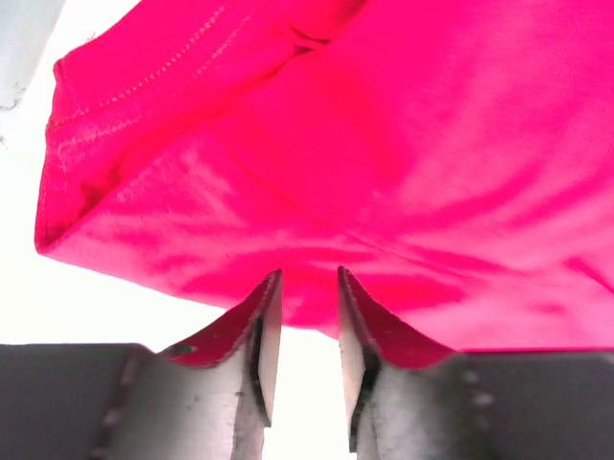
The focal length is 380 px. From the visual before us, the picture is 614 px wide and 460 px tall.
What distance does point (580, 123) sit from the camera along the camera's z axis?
0.490ft

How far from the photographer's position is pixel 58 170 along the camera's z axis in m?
0.137

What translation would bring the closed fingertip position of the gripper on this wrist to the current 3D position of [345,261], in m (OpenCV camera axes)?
(0.017, -0.005, 0.028)

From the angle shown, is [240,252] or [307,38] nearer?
[307,38]

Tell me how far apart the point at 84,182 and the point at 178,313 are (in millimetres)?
75

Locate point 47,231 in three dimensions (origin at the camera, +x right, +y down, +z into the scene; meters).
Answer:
(-0.098, 0.000, 0.138)

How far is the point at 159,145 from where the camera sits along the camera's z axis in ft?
0.452

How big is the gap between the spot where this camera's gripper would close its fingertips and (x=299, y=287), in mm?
30

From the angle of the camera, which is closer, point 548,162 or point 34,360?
point 34,360

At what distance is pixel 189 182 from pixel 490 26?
122 mm

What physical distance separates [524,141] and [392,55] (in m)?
0.065

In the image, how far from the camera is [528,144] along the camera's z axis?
5.94 inches

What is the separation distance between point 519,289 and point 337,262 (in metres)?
0.102

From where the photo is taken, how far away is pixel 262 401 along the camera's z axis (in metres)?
0.088

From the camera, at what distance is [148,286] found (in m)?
0.152

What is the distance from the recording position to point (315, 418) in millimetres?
240

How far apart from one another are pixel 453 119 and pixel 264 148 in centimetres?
7.3

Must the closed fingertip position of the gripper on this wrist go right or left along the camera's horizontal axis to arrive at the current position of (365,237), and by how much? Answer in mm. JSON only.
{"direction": "right", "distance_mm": 25}

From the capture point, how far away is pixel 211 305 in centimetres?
16.9

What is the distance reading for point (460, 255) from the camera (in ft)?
0.589

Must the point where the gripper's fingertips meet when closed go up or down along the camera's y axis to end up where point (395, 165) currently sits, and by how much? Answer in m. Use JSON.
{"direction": "up", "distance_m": 0.046}

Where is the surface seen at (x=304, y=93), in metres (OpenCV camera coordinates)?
(-0.003, -0.051, 0.139)

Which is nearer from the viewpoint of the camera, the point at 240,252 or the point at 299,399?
the point at 240,252

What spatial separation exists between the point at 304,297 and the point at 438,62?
11.4cm

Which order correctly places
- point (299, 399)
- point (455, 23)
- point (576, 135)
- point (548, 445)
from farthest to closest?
point (299, 399), point (576, 135), point (455, 23), point (548, 445)

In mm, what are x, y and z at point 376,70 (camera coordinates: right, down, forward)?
(23, -58, 135)

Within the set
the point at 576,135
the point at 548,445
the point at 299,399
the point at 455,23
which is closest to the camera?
the point at 548,445
